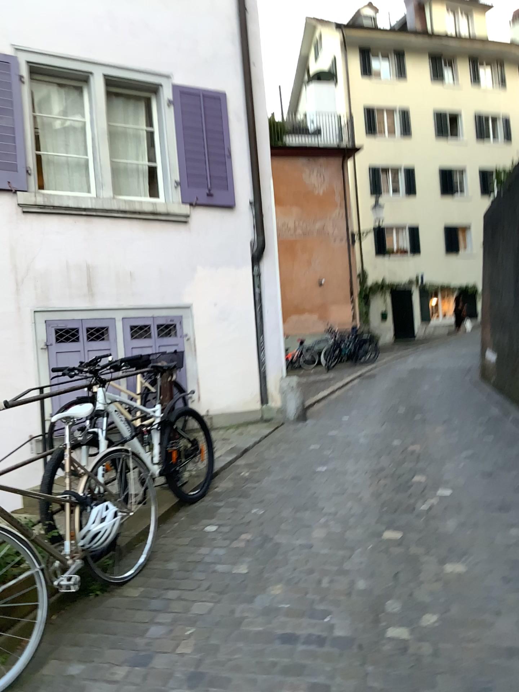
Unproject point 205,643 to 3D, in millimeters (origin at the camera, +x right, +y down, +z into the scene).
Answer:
(-218, 1255, 2373)

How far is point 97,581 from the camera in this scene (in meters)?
2.87

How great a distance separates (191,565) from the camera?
10.2 feet

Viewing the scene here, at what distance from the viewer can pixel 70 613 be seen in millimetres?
2627

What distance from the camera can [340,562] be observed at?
3.05m

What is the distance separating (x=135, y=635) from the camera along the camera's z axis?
2453mm

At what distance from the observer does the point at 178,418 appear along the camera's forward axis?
4.16 meters

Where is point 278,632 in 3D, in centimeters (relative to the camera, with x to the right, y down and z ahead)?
(8, 124, 243)

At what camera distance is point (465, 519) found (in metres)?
3.52

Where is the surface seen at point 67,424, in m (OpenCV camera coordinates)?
(-0.97, 0.44, 2.94)

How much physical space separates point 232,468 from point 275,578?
202cm

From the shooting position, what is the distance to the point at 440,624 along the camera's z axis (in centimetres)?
242

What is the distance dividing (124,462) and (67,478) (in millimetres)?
336

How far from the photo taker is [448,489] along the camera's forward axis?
13.3 feet
